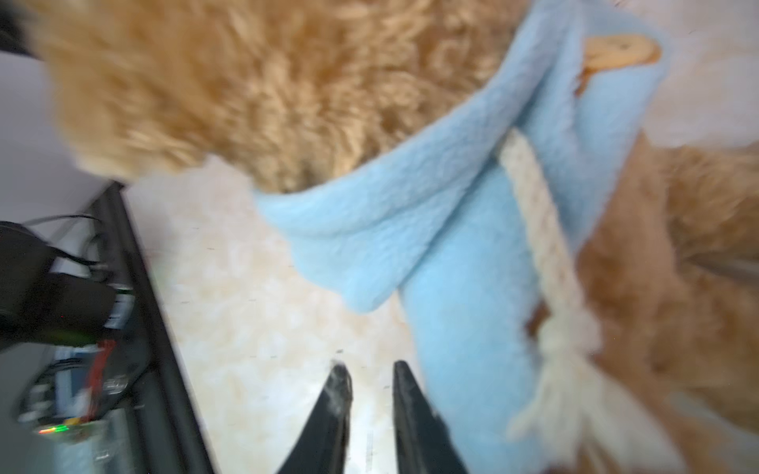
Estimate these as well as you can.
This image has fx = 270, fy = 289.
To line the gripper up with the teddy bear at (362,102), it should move 0.0 centimeters to the left and 8.4 centimeters up.
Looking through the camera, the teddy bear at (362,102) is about 5.9 centimeters away.
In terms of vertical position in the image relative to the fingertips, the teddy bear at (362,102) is further up.
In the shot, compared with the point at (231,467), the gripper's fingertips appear higher.
